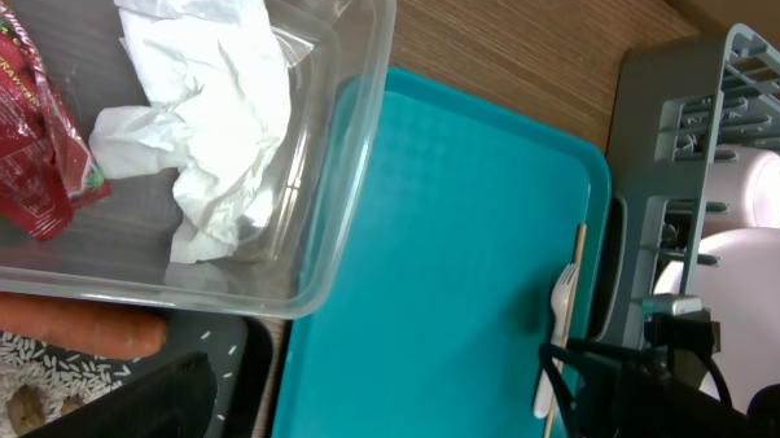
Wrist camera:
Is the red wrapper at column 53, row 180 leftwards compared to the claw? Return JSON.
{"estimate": true}
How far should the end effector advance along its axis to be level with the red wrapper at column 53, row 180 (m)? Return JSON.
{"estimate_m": 0.131}
